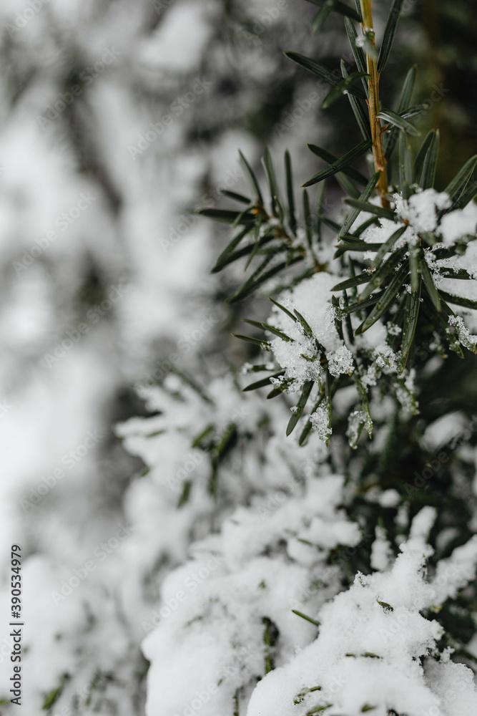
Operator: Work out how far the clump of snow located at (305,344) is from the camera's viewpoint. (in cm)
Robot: It's 14.9 cm away.
